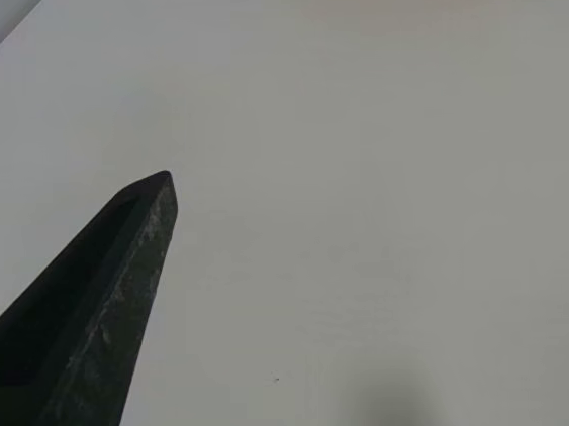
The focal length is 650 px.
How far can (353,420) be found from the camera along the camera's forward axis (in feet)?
0.69

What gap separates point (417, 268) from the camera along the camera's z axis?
0.26 meters

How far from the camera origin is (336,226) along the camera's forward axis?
0.28m

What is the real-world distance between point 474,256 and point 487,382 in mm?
59

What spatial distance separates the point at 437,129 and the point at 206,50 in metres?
0.17

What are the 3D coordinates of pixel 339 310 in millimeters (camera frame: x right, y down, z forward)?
(21, 37, 246)

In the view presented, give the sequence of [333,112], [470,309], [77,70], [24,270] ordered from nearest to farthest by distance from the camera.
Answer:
[470,309], [24,270], [333,112], [77,70]

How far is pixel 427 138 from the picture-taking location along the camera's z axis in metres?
0.32

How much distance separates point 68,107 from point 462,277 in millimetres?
247

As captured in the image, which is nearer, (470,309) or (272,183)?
(470,309)

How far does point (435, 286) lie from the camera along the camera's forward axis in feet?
0.82

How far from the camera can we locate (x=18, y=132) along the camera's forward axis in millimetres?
367

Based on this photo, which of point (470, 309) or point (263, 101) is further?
point (263, 101)

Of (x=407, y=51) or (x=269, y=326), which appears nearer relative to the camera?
(x=269, y=326)

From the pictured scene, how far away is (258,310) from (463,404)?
0.274 feet

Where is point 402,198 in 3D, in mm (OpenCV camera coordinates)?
(54, -7, 290)

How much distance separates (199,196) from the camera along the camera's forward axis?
0.31m

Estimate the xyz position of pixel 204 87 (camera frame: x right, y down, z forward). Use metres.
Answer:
(-0.045, -0.073, 0.384)

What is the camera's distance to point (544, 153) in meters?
0.30

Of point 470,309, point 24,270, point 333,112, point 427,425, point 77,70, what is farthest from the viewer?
point 77,70

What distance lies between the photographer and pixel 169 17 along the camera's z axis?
0.46 meters

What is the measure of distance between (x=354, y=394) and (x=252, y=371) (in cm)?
3.7

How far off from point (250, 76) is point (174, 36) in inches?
3.10
